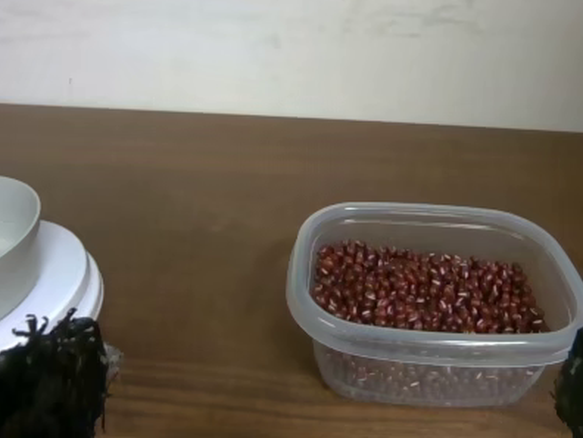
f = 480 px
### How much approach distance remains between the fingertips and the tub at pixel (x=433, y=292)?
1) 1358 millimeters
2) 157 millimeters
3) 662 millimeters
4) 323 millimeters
2) 157 millimeters

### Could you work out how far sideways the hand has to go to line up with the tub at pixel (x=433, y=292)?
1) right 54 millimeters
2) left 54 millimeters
1) right 54 millimeters

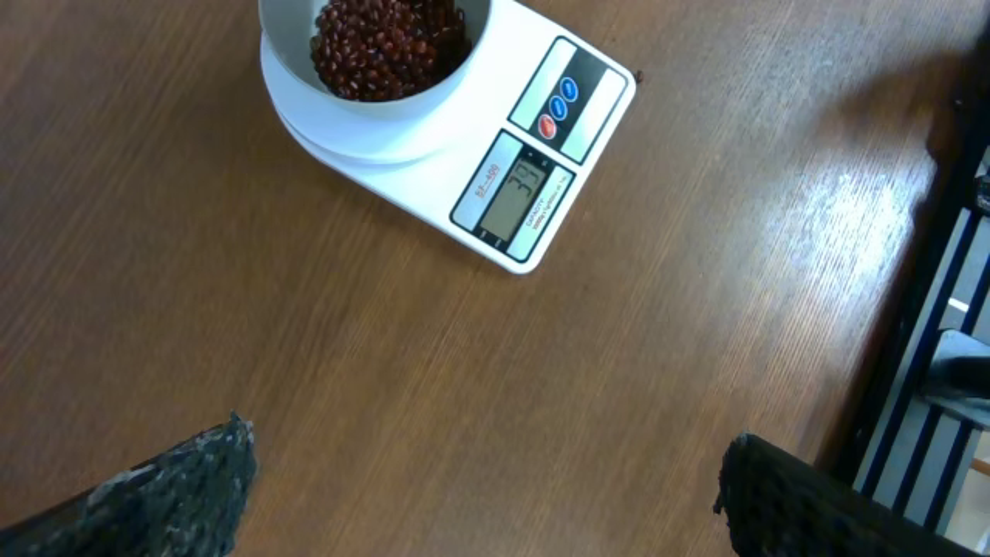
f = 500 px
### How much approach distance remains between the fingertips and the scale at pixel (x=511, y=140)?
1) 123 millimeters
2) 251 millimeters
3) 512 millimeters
2) 251 millimeters

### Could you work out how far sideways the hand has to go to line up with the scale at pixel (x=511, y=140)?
Right 10 millimeters

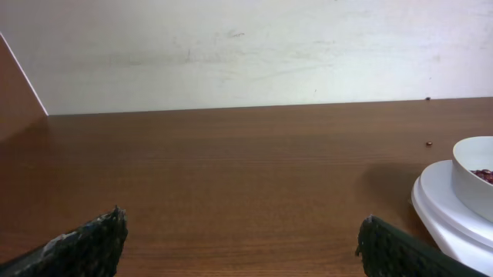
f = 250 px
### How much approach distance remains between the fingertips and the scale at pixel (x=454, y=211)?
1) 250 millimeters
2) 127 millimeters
2) 127 millimeters

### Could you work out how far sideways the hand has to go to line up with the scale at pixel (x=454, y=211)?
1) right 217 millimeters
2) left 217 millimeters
1) right 217 millimeters

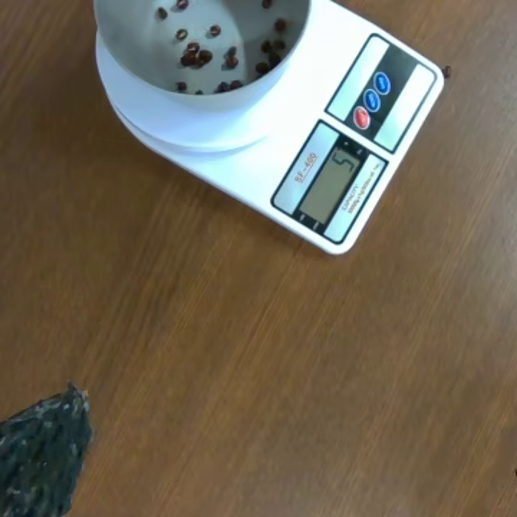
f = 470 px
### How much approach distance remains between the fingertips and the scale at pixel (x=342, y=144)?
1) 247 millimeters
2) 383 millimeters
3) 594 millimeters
1) 247 millimeters

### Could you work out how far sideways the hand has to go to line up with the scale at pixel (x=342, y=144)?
Right 20 millimeters

